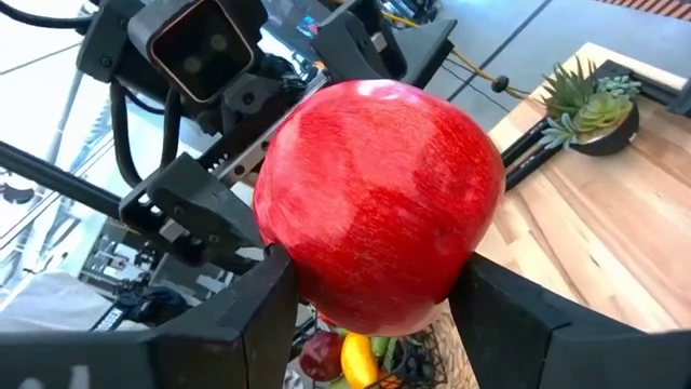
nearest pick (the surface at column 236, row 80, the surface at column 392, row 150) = the surface at column 392, row 150
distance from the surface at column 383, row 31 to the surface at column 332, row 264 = 0.17 m
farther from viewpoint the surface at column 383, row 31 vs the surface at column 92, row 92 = the surface at column 92, row 92
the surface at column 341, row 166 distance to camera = 0.09 m
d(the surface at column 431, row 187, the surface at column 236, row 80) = 0.15 m
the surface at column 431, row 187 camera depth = 0.09 m
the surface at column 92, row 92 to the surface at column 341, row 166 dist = 5.00 m
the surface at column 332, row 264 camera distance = 0.09 m
